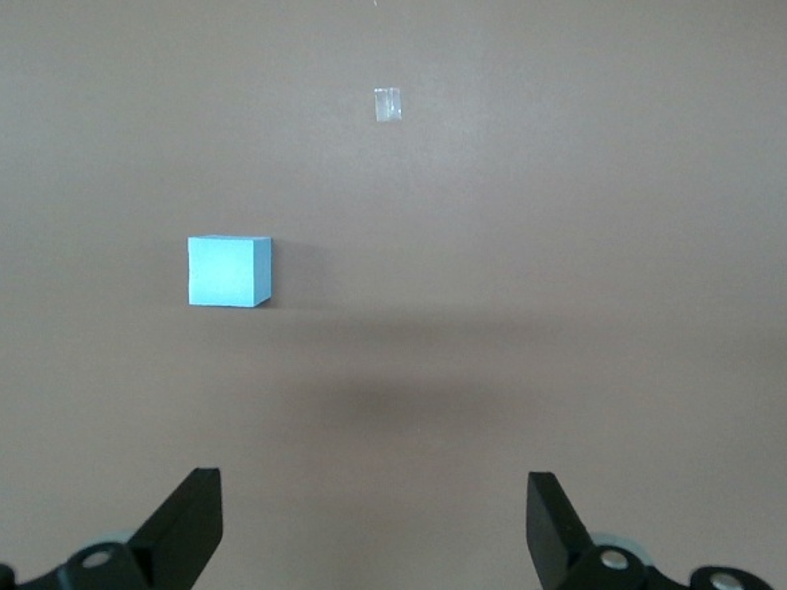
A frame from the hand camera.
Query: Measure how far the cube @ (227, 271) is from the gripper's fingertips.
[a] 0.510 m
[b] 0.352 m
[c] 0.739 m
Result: [b] 0.352 m
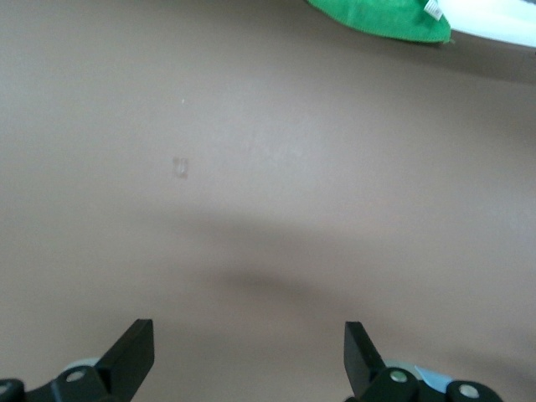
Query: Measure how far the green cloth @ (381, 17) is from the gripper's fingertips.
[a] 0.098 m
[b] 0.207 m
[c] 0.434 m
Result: [c] 0.434 m
